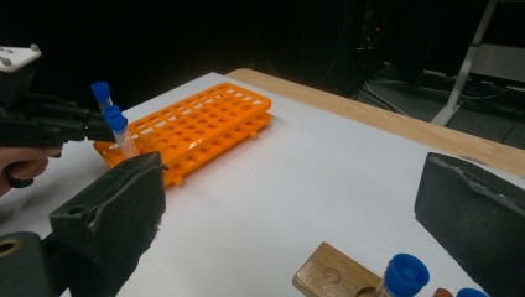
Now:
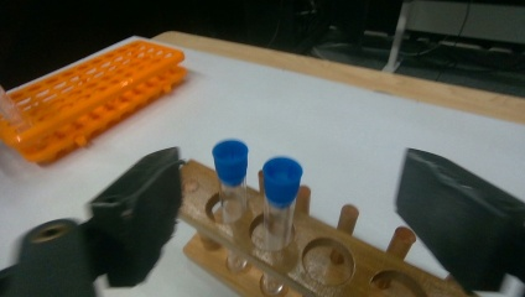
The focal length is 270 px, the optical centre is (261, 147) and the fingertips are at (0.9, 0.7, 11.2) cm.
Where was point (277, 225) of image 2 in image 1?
out of view
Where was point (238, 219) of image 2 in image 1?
out of view
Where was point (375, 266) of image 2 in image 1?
out of view
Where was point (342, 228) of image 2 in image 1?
out of view
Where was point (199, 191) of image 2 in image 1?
[342, 284]
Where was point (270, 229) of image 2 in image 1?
out of view
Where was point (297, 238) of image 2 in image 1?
out of view
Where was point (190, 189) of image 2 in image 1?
[331, 280]
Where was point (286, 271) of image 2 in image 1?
out of view
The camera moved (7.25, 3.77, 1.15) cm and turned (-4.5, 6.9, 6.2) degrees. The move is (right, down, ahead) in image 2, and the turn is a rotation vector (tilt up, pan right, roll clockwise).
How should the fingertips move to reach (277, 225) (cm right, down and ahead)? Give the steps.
Same point in image 1: out of view, so can't triangulate
Estimated depth ≈ 12.5 cm
Right of the camera = (x − centre x) × depth / focal length = (277 − 261) × 12.5 / 270 = 0.7 cm
Down from the camera = (y − centre y) × depth / focal length = (225 − 147) × 12.5 / 270 = 3.6 cm
Offset = (right, down, depth) − fingertips = (0.7, 3.6, 12.5) − (0.9, 0.7, 11.2) = (-0.2, 2.9, 1.3) cm
Between the fingers? no
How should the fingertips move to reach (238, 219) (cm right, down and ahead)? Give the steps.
Same point in image 1: out of view, so can't triangulate
Estimated depth ≈ 14.1 cm
Right of the camera = (x − centre x) × depth / focal length = (238 − 261) × 14.1 / 270 = -1.2 cm
Down from the camera = (y − centre y) × depth / focal length = (219 − 147) × 14.1 / 270 = 3.8 cm
Offset = (right, down, depth) − fingertips = (-1.2, 3.8, 14.1) − (0.9, 0.7, 11.2) = (-2.1, 3.1, 2.9) cm
Between the fingers? no
